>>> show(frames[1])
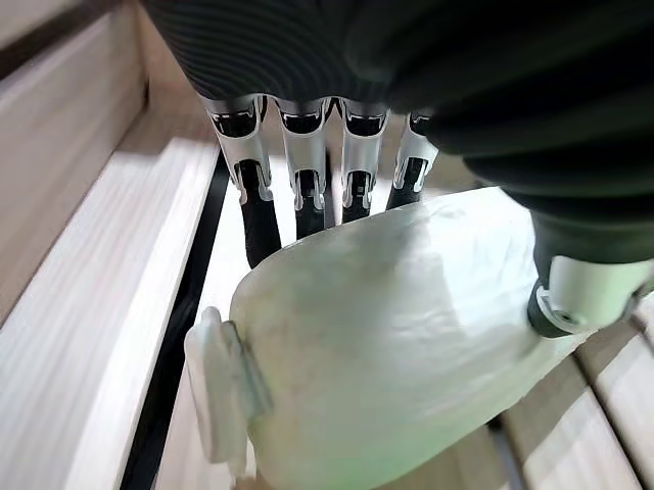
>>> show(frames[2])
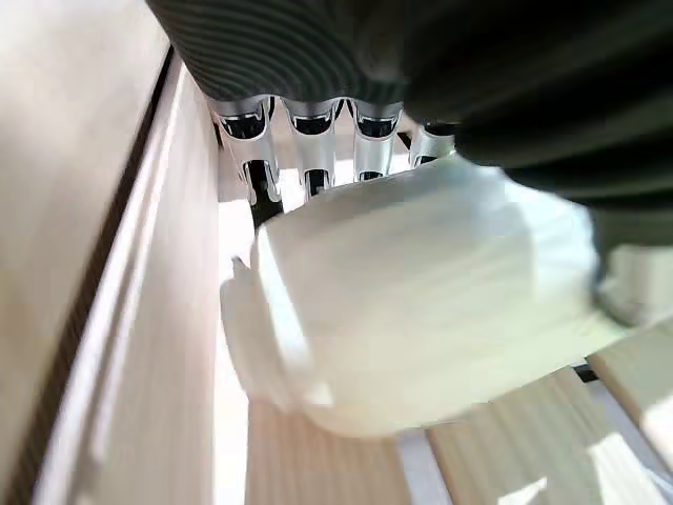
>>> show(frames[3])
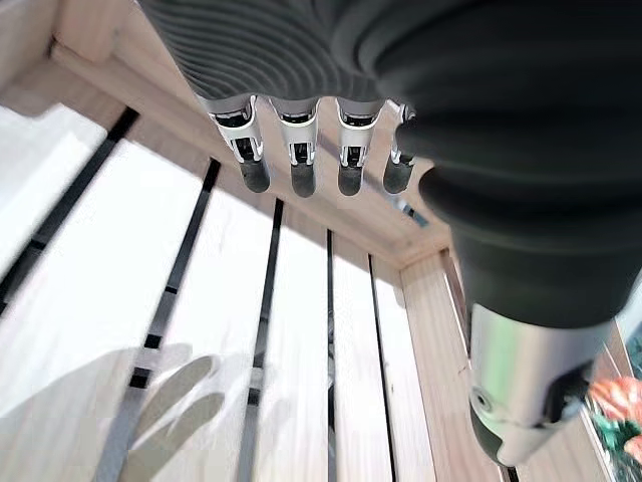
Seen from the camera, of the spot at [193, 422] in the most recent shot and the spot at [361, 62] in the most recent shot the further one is the spot at [193, 422] in the most recent shot.
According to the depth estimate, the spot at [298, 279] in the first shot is 0.11 metres from the camera.
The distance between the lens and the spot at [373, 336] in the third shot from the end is 0.10 metres.
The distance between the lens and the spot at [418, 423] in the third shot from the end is 0.11 metres.
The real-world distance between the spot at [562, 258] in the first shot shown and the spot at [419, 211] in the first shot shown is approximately 0.05 metres.
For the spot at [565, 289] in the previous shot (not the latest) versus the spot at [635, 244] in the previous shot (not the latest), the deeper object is the spot at [565, 289] in the previous shot (not the latest).
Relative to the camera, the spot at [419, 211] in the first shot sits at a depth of 0.12 metres.
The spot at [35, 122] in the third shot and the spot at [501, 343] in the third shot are 0.32 metres apart.
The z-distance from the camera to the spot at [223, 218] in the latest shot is 0.31 metres.
